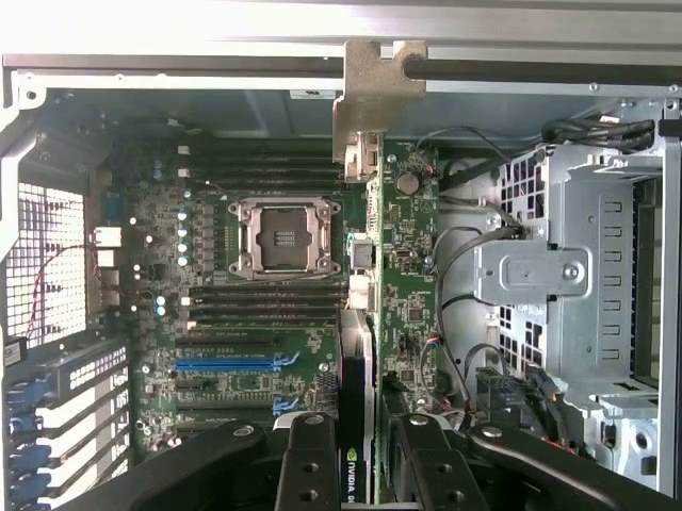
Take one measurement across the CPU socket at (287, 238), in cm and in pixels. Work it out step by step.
True size ≈ 8.3 cm
Edge pixels: (239, 238), (330, 238)
Apparent size = 330 - 239 = 91 px
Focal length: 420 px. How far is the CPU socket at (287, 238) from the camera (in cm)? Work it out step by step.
Depth = focal length * true size / apparent size = 420 * 8.3 / 91 = 38.3 cm
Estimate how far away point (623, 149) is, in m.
0.293
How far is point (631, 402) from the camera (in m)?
0.272
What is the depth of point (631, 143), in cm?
28.3
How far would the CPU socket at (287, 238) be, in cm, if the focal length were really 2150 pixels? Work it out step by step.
Depth = focal length * true size / apparent size = 2150 * 8.3 / 91 = 196.1 cm
